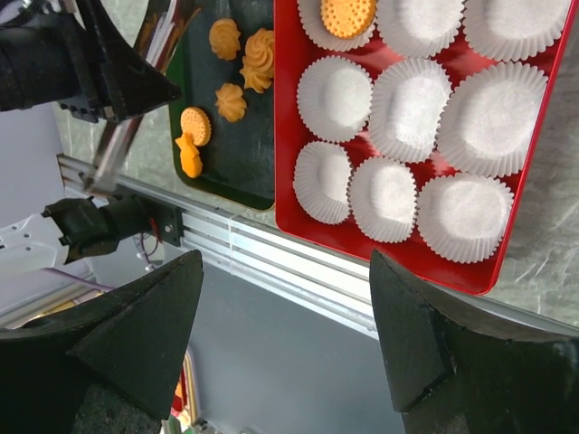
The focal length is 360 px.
Is it false that the orange cookie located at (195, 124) sits right of the photo's centre?
Options: no | yes

yes

The orange cookie sits toward which compass direction, west or east, if this photo was taken with the camera level and looking north?
Options: east | west

west

